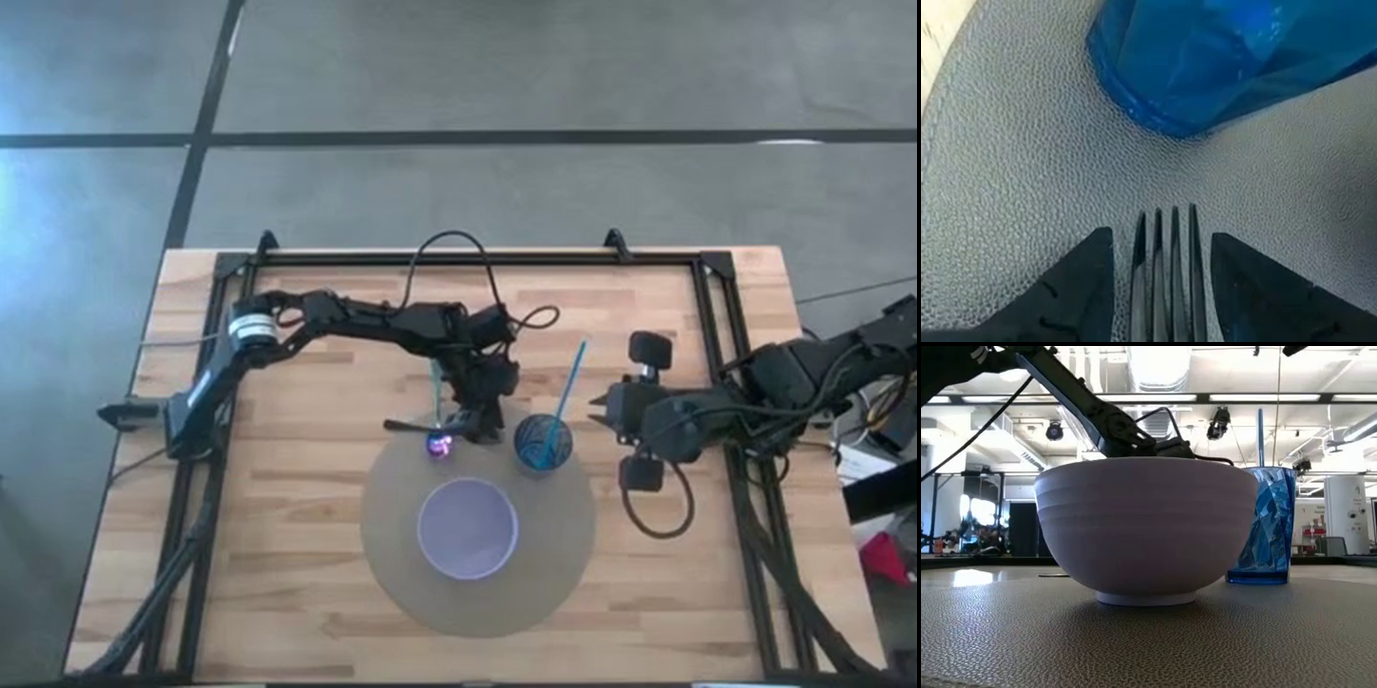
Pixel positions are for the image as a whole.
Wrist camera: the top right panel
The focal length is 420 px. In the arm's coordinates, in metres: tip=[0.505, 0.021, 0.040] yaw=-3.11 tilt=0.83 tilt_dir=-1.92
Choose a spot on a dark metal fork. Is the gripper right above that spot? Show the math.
Dark metal fork: at (1178, 307)
Spot straight below the gripper: (1141, 262)
Error right in the picture ≈ 0.012 m
Error up in the picture ≈ -0.013 m
Picture right, in the arm's axes = (cos(yaw), sin(yaw)) = (cos(-3.11), sin(-3.11)) = (-1.000, -0.032)
Picture up, in the arm's axes = (-sin(yaw), cos(yaw)) = (0.032, -1.000)
Move = error right × picture right + error up × picture up = 0.012 × (-1.000, -0.032) + (-0.013) × (0.032, -1.000) = (-0.012, 0.013) m
New position = tip + move = (0.505, 0.021) + (-0.012, 0.013) = (0.493, 0.034) m
Length of the move = √((-0.012)² + 0.013²) = 0.018 m
Lined up (within 0.02 m)? 0.018 < 0.02, so yes
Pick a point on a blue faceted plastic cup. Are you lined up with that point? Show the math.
Blue faceted plastic cup: at (1281, 16)
Spot straight below the gripper: (1141, 262)
Error right in the picture ≈ 0.006 m
Error up in the picture ≈ 0.041 m
Picture right, in the arm's axes = (cos(yaw), sin(yaw)) = (cos(-3.11), sin(-3.11)) = (-1.000, -0.032)
Picture up, in the arm's axes = (-sin(yaw), cos(yaw)) = (0.032, -1.000)
Move = error right × picture right + error up × picture up = 0.006 × (-1.000, -0.032) + 0.041 × (0.032, -1.000) = (-0.005, -0.041) m
New position = tip + move = (0.505, 0.021) + (-0.005, -0.041) = (0.500, -0.020) m
Length of the move = √((-0.005)² + (-0.041)²) = 0.041 m
Lined up (within 0.02 m)? 0.041 ≥ 0.02, so no
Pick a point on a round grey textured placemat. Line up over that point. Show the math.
Round grey textured placemat: at (1010, 210)
Spot straight below the gripper: (1141, 262)
Error right in the picture ≈ -0.039 m
Error up in the picture ≈ 0.011 m
Picture right, in the arm's axes = (cos(yaw), sin(yaw)) = (cos(-3.11), sin(-3.11)) = (-1.000, -0.032)
Picture up, in the arm's axes = (-sin(yaw), cos(yaw)) = (0.032, -1.000)
Move = error right × picture right + error up × picture up = -0.039 × (-1.000, -0.032) + 0.011 × (0.032, -1.000) = (0.039, -0.010) m
New position = tip + move = (0.505, 0.021) + (0.039, -0.010) = (0.544, 0.011) m
Length of the move = √(0.039² + (-0.010)²) = 0.040 m
Lined up to begin with (within 0.02 m)? 0.040 ≥ 0.02, so no
